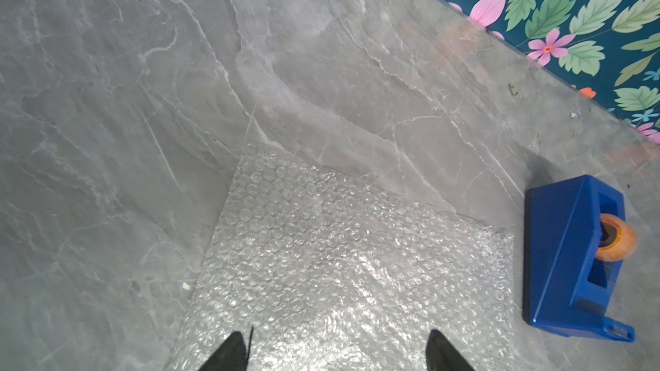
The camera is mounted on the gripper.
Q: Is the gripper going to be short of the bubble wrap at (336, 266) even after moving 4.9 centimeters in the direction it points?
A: yes
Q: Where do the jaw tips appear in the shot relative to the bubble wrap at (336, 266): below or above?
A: below
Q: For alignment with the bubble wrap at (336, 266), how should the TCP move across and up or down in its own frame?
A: left 0.8 centimeters, then down 6.3 centimeters
